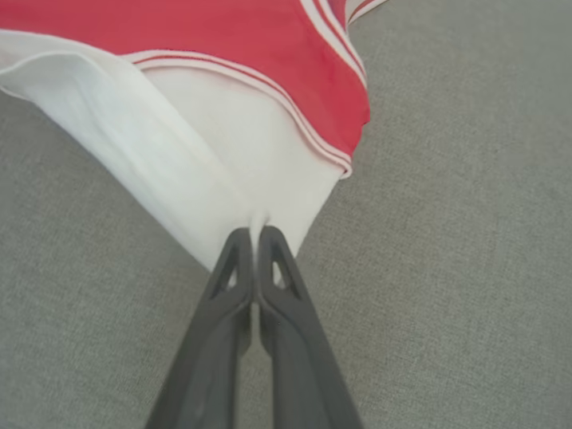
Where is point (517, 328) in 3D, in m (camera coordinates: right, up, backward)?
(0.145, -0.072, -0.245)

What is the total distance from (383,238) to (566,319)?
140mm

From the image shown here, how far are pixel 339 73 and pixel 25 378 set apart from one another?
22.8 centimetres

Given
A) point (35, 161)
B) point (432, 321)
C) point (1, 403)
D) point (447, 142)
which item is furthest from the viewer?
point (447, 142)

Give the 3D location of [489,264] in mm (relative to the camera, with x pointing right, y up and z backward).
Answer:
(130, -32, -252)

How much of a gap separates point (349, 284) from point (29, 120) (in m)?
0.200

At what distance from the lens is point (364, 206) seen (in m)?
0.239

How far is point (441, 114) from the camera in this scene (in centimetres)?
27.5

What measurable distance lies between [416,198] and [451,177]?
0.109 ft

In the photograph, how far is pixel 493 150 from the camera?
280 mm

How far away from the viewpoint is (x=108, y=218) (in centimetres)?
20.4

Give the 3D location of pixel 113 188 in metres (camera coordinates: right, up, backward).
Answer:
(-0.094, 0.014, -0.208)

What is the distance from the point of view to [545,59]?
1.089 feet

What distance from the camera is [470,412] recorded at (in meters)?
0.224

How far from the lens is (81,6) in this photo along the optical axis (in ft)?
0.611

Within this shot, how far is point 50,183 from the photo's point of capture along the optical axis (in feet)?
0.662

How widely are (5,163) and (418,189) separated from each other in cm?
24.0

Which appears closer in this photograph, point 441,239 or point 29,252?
point 29,252

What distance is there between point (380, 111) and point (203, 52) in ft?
0.408

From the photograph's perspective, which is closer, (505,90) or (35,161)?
(35,161)

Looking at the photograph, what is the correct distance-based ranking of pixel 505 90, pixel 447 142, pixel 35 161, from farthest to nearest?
pixel 505 90 → pixel 447 142 → pixel 35 161

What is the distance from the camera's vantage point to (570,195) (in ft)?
0.950

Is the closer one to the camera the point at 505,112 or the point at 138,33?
the point at 138,33
